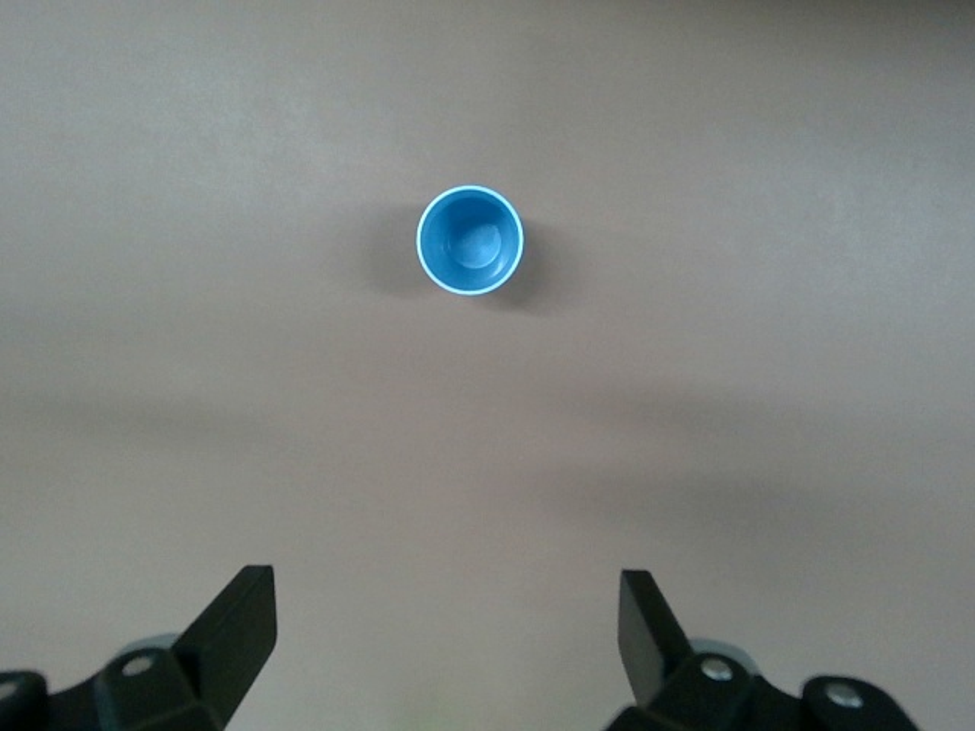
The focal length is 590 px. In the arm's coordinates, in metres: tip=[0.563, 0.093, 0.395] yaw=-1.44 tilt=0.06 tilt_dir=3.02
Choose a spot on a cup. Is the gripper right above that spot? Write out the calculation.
Cup: pixel (468, 232)
Where the gripper would land: (482, 357)
Error right in the image: about -0.011 m
Error up in the image: about 0.115 m
Image right, in the arm's axes = (cos(yaw), sin(yaw)) = (cos(-1.44), sin(-1.44)) = (0.130, -0.991)
Image up, in the arm's axes = (-sin(yaw), cos(yaw)) = (0.991, 0.130)
Move = error right * image right + error up * image up = -0.011 * (0.130, -0.991) + 0.115 * (0.991, 0.130) = (0.113, 0.026) m
Target = tip + move = (0.563, 0.093) + (0.113, 0.026) = (0.676, 0.119) m
Length of the move = sqrt(0.113^2 + 0.026^2) = 0.116 m
Lined up (within 0.02 m)? 0.116 >= 0.02, so no
